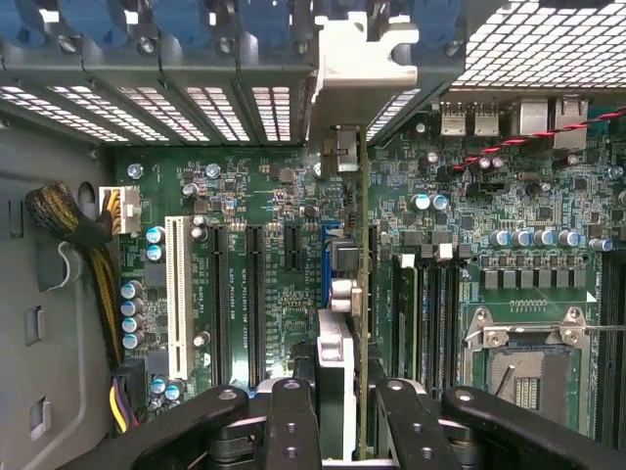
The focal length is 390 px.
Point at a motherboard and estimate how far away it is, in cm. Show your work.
Pixel: (487, 249)
Edges: (119, 255), (601, 277)
Apparent span = sqrt((601 - 119)**2 + (277 - 255)**2) = 483 px
Real span ~ 27.5 cm
Distance = focal length * real span / apparent span = 390 * 27.5 / 483 = 22.2 cm
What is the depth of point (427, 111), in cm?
19.0
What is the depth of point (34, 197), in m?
0.141
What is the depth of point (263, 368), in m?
0.214
